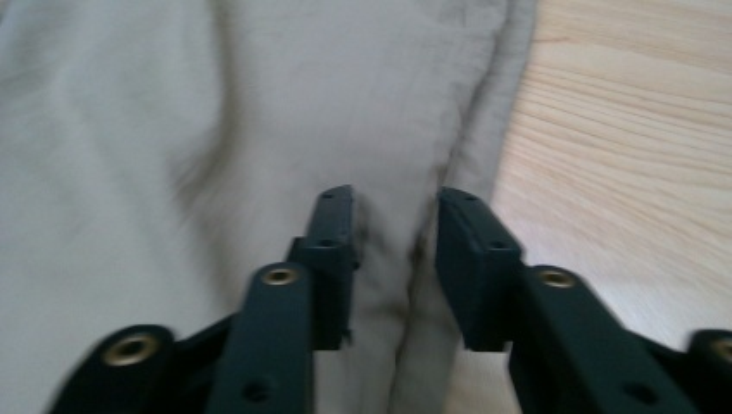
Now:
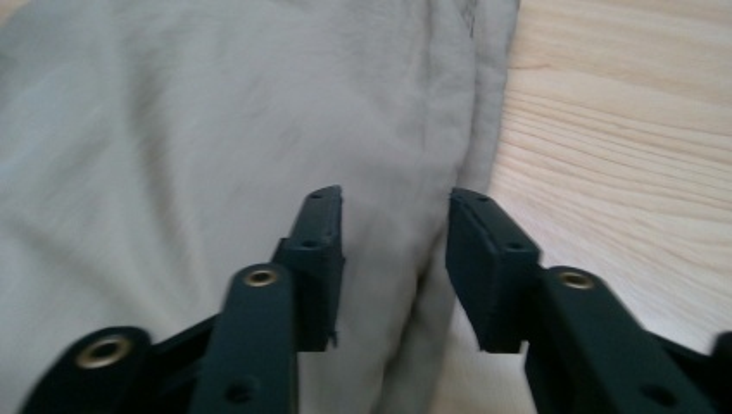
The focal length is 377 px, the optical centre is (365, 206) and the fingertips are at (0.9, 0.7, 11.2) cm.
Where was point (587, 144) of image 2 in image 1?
[609, 116]
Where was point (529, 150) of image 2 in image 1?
[549, 122]
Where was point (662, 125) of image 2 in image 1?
[685, 97]
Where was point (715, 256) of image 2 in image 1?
out of view
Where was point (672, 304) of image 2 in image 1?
[700, 274]
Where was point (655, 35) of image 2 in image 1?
[677, 8]
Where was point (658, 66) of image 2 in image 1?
[681, 39]
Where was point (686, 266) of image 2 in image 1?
[713, 236]
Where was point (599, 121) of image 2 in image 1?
[621, 93]
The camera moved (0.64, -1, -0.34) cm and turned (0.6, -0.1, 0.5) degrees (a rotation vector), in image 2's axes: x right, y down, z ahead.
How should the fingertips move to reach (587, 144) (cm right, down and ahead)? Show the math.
Same point in image 1: (609, 116)
Lens distortion: small
Corrected for the turn = (609, 116) rotated by (-0.6, 0.1, -0.5) degrees = (609, 118)
Parallax in y = 118 - 144 = -26 px
Pixels from centre = 118 - 206 = -88 px
Depth = (focal length * move down - pixels from centre * move ahead) / parallax = (377 * (-1) - (-88) * (-0.34)) / (-26) = (-377 - 29.92) / (-26) = -406.92 / (-26) = 15.7 cm
Right of the camera ~ 9.4 cm
Down from the camera ~ -2.6 cm
From the fingertips = (right, down, depth) - fingertips = (9.4, -2.6, 15.7) - (0.9, 0.7, 11.2) = (8.5, -3.3, 4.5) cm
Between the fingers? no
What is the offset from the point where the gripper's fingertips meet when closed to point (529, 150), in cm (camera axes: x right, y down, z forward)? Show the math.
Same point in image 1: (549, 122)
Lens distortion: small
Corrected for the turn = (549, 122) rotated by (-0.6, 0.1, -0.5) degrees = (549, 124)
Parallax in y = 124 - 150 = -26 px
Pixels from centre = 124 - 206 = -82 px
Depth = (focal length * move down - pixels from centre * move ahead) / parallax = (377 * (-1) - (-82) * (-0.34)) / (-26) = (-377 - 27.88) / (-26) = -404.88 / (-26) = 15.6 cm
Right of the camera = (x - centre x) * depth / focal length = (529 - 365) * 15.6 / 377 = 6.8 cm
Down from the camera = (y - centre y) * depth / focal length = (150 - 206) * 15.6 / 377 = -2.3 cm
From the fingertips = (right, down, depth) - fingertips = (6.8, -2.3, 15.6) - (0.9, 0.7, 11.2) = (5.9, -3.0, 4.4) cm
Between the fingers? no
